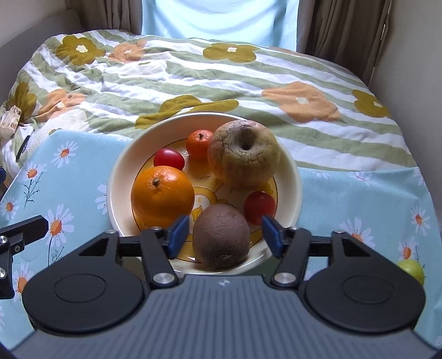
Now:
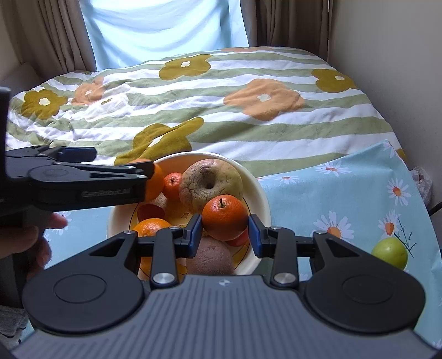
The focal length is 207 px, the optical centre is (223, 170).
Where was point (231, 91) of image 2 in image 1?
[271, 85]
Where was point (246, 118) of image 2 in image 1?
[281, 113]
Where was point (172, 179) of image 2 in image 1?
[201, 135]
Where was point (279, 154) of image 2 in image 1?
[305, 157]
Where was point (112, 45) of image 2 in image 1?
[163, 14]
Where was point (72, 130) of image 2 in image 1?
[102, 81]
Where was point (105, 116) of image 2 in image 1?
[139, 77]
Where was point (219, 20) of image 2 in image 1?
[273, 19]
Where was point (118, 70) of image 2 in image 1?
[163, 38]
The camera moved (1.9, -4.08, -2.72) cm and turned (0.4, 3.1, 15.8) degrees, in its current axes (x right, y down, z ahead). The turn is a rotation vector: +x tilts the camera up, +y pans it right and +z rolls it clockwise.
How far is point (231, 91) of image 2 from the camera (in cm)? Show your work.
Match in image 1: (271, 85)
Lens distortion: too large to triangulate
Depth: about 76.1 cm
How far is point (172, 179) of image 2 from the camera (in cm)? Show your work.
Match in image 1: (201, 135)
Lens distortion: small
Without the rotation = (201, 135) rotated by (-0.4, -3.1, -15.8) degrees = (181, 145)
Disparity in y = 145 - 179 = -34 px
Pixels from centre = 145 - 170 = -25 px
Depth = (focal length * move down - pixels from centre * move ahead) / disparity = (207 * (-4.08) - (-25) * (-2.72)) / (-34) = (-844.56 - 68) / (-34) = -912.56 / (-34) = 26.8 cm
